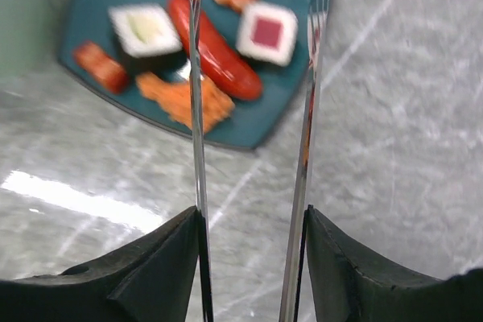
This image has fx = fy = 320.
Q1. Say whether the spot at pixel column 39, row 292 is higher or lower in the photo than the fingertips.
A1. Lower

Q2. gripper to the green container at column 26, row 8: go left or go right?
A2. Left

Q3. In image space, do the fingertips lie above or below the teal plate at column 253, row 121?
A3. Below

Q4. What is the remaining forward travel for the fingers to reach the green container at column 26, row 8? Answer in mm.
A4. 154 mm

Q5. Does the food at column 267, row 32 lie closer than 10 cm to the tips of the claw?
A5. No

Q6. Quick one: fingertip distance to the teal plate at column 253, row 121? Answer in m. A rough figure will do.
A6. 0.12 m

